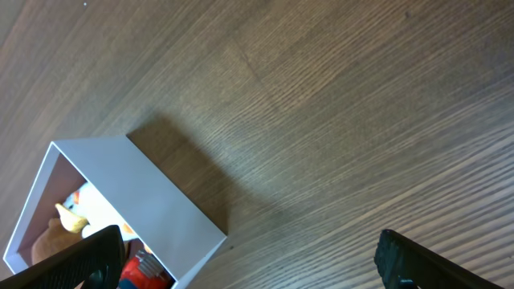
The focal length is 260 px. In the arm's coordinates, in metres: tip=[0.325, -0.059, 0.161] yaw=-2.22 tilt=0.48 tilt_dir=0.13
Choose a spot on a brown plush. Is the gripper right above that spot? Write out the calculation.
Brown plush: pixel (56, 239)
Where the gripper would land: (315, 163)
Error right in the picture ≈ -0.297 m
Error up in the picture ≈ -0.103 m
Picture right, in the arm's axes = (cos(yaw), sin(yaw)) = (cos(-2.22), sin(-2.22)) = (-0.605, -0.797)
Picture up, in the arm's axes = (-sin(yaw), cos(yaw)) = (0.797, -0.605)
Move = error right × picture right + error up × picture up = -0.297 × (-0.605, -0.797) + (-0.103) × (0.797, -0.605) = (0.098, 0.299) m
New position = tip + move = (0.325, -0.059) + (0.098, 0.299) = (0.423, 0.240) m
Distance to move = √(0.098² + 0.299²) = 0.315 m
Lined up (within 0.02 m)? 0.315 ≥ 0.02, so no
